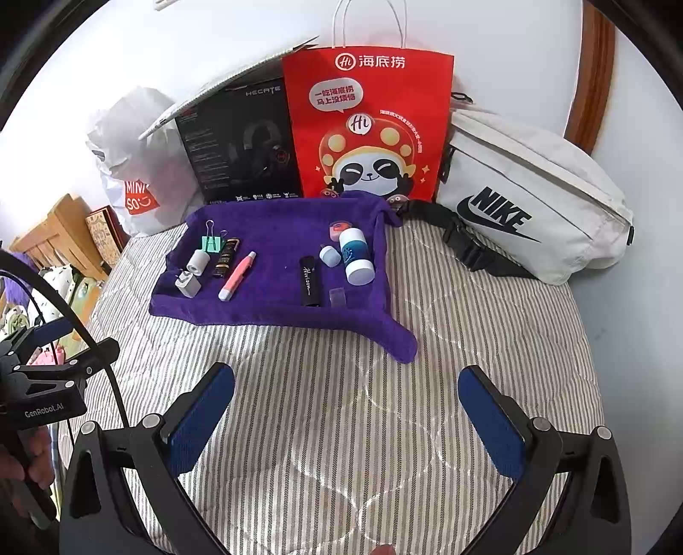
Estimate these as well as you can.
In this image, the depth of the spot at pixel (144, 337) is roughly 32 centimetres.
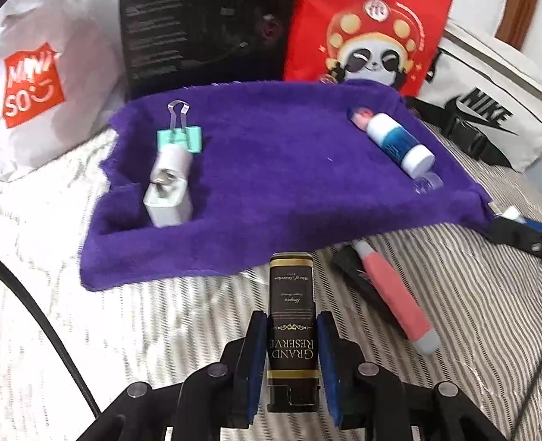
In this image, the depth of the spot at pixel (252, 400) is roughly 7 centimetres.
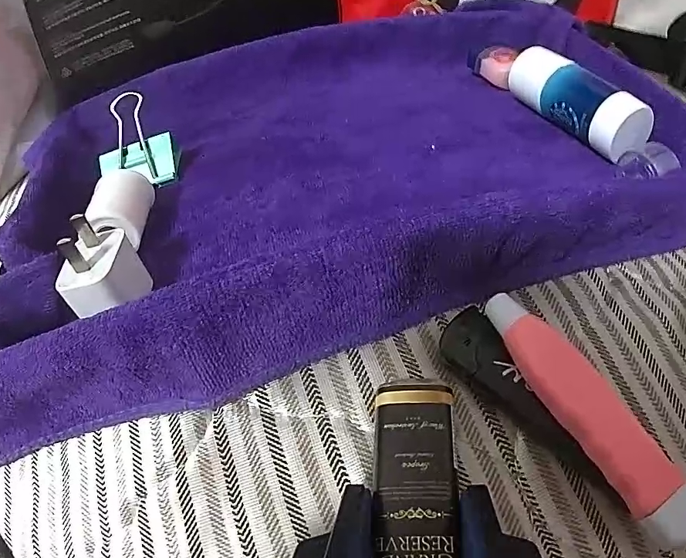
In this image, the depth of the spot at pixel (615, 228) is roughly 15 centimetres.
